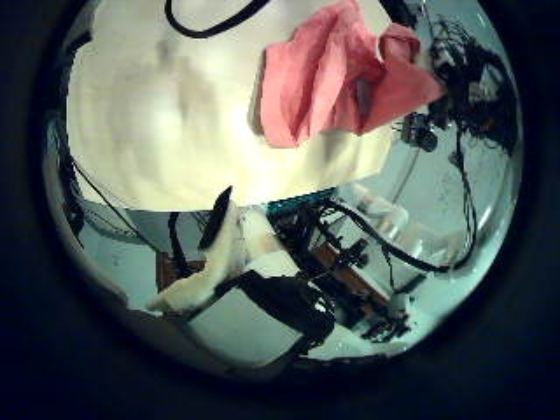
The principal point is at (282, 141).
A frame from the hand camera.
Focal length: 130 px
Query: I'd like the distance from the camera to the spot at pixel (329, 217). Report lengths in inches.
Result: about 45.6in
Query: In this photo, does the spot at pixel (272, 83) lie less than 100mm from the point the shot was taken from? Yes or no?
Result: no
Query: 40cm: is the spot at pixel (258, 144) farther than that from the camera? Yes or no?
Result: no
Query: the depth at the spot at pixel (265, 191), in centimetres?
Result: about 28.8cm
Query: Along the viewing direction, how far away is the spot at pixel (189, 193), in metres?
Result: about 0.201m
